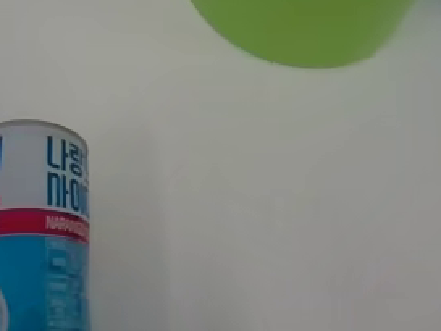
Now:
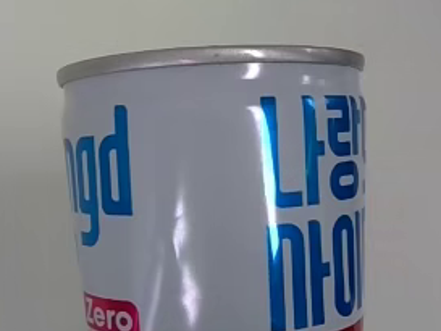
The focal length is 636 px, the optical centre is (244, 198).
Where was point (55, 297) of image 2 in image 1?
[132, 268]
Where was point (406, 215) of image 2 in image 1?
[415, 305]
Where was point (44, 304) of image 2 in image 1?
[123, 269]
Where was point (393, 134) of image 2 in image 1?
[428, 241]
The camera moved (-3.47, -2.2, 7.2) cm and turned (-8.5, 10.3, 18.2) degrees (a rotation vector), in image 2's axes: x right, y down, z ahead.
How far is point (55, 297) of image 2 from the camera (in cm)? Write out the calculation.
Match in image 1: (132, 268)
Lens distortion: small
Without the rotation = (132, 268) rotated by (8.5, -10.3, -18.2) degrees = (26, 227)
Shift in y = 227 - 297 = -70 px
Pixels from centre = 227 - 198 = 29 px
Depth = (focal length * move down - pixels from centre * move ahead) / shift = (636 * (-2.2) - 29 * 7.2) / (-70) = (-1399.2 - 208.8) / (-70) = -1608 / (-70) = 23.0 cm
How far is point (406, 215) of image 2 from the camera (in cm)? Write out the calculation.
Match in image 1: (415, 305)
Lens distortion: small
Without the rotation = (415, 305) rotated by (8.5, -10.3, -18.2) degrees = (307, 171)
Shift in x = 307 - 406 = -99 px
Pixels from centre = 307 - 244 = 63 px
Depth = (focal length * move right - pixels from centre * move ahead) / shift = (636 * (-3.47) - 63 * 7.2) / (-99) = (-2206.92 - 453.6) / (-99) = -2660.52 / (-99) = 26.9 cm
